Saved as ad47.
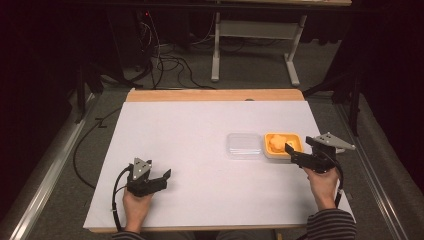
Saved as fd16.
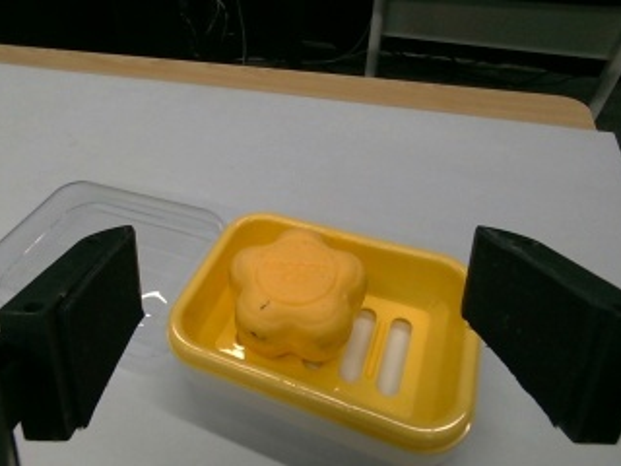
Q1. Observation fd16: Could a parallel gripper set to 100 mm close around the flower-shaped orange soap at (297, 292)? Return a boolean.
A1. True

